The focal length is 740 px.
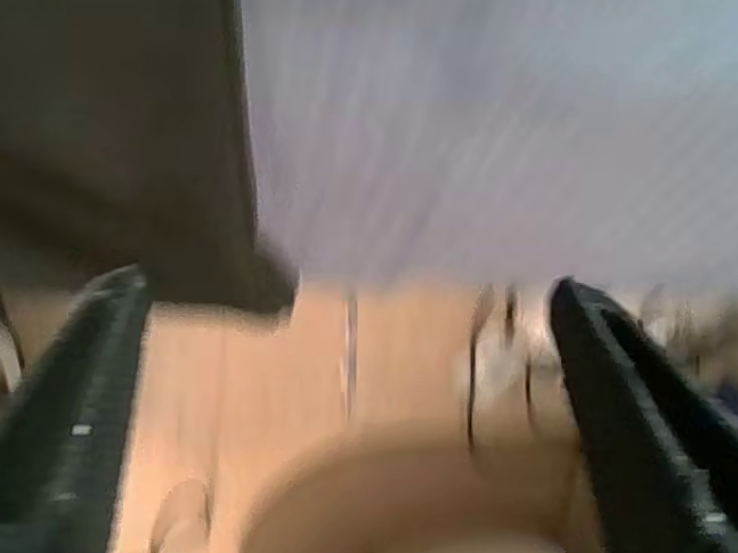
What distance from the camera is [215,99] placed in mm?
110

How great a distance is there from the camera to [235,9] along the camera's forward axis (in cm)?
10.2

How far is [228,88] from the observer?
11.1 cm

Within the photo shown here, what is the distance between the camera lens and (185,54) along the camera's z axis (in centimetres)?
10.5

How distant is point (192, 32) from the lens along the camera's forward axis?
0.103m

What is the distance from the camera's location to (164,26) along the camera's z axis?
0.102 meters

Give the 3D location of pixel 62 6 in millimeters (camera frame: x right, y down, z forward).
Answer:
(-44, -39, 101)

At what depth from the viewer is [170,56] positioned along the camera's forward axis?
0.343 ft

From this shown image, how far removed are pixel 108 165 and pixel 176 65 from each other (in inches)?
0.81

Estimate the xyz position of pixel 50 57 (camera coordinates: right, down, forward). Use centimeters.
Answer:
(-4.7, -3.2, 10.3)

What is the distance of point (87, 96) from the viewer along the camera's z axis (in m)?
0.107

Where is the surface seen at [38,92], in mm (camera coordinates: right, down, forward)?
(-50, -28, 106)

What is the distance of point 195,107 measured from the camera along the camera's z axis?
0.110 metres

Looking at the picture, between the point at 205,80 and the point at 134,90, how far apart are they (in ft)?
0.036
